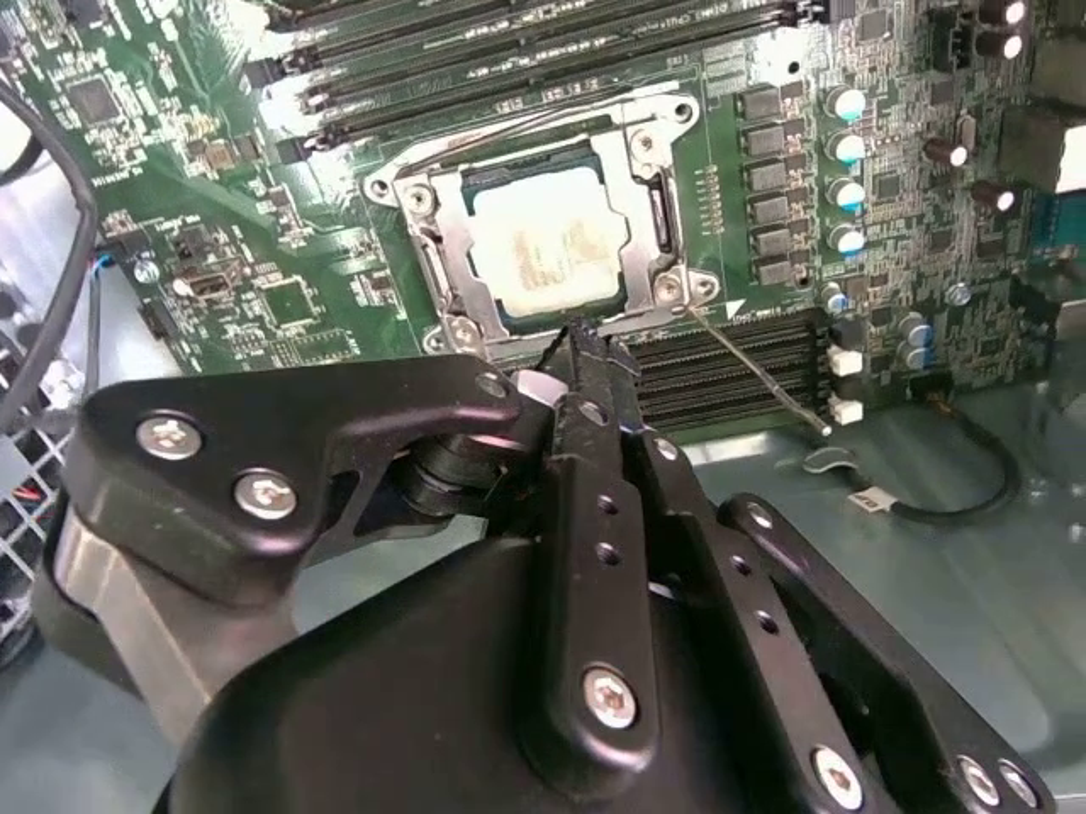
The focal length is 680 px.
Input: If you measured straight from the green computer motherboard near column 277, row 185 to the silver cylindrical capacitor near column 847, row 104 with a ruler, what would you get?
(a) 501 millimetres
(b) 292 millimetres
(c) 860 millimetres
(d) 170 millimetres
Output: (d) 170 millimetres
